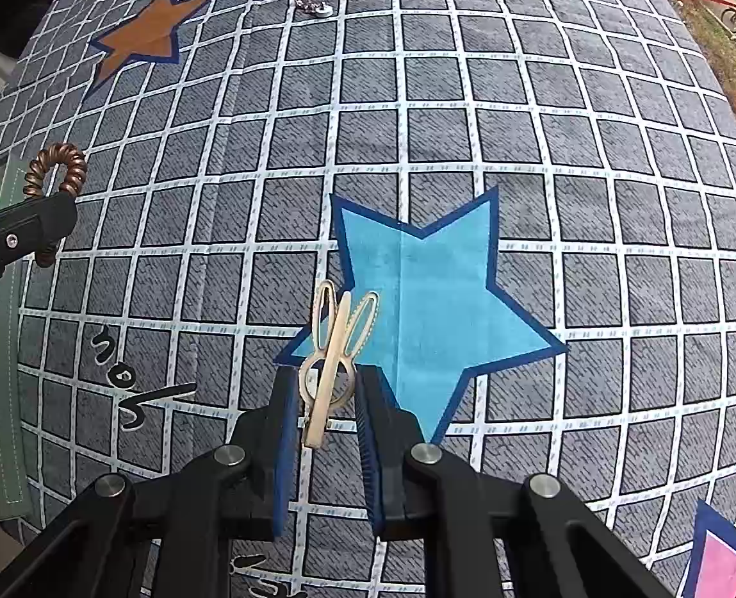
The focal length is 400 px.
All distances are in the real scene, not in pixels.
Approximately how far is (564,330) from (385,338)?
3.47 inches

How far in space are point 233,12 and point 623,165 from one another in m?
0.306

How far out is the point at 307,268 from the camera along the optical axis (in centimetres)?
19.5

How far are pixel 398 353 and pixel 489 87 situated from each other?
0.163 meters

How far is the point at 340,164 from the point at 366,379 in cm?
13.1

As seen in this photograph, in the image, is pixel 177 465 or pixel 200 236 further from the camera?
pixel 200 236

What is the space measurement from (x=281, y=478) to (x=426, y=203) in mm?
154

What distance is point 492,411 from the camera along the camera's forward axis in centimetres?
17.1

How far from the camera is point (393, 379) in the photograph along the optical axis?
7.07 inches

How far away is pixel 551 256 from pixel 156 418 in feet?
0.736

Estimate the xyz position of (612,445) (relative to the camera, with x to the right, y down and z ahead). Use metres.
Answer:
(0.124, 0.073, 0.160)

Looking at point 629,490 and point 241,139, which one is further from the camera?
point 241,139

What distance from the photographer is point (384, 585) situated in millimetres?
159

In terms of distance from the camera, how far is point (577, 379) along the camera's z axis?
0.169 m

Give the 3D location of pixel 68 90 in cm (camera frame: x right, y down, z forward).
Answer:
(-28.4, -20.2, 25.8)

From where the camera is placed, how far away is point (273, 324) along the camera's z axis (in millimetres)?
191

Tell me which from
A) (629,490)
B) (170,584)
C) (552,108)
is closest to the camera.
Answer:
(170,584)

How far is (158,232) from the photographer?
210mm

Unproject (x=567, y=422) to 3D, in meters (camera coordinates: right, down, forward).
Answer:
(0.097, 0.060, 0.166)

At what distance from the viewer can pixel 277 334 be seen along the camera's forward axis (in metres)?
0.190

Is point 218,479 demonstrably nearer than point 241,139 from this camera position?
Yes

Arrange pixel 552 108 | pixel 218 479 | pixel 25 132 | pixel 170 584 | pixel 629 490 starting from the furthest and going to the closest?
1. pixel 25 132
2. pixel 552 108
3. pixel 629 490
4. pixel 218 479
5. pixel 170 584

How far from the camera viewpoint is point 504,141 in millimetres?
195
